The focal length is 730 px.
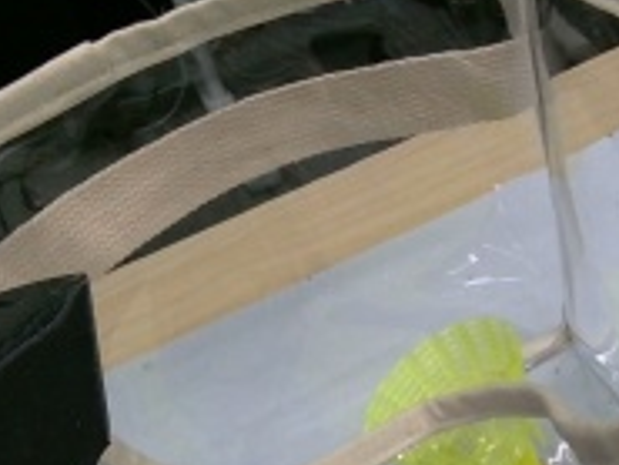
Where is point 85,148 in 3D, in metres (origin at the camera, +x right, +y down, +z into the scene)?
(-0.064, -0.024, 0.222)

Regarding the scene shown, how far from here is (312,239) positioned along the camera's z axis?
41.5 cm

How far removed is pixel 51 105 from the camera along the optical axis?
19.9 centimetres

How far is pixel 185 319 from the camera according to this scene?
393 millimetres

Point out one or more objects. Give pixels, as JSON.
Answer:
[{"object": "yellow shuttlecock", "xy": [463, 429]}]

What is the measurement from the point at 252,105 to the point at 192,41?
31 millimetres

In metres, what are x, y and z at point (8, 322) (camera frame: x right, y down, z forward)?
(-0.032, 0.010, 0.081)

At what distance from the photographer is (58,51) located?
5.100 ft

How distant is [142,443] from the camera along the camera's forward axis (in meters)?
0.34

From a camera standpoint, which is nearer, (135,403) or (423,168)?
(135,403)

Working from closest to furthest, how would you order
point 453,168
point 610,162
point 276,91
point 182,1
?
point 276,91 < point 610,162 < point 453,168 < point 182,1

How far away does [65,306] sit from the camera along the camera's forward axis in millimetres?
86

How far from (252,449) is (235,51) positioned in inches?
7.16

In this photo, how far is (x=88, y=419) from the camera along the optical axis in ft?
0.29

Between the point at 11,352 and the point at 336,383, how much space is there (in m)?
0.27

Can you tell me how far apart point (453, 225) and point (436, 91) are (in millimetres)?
183

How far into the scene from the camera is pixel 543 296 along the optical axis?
0.34 meters

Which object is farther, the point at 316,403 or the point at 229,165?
the point at 316,403
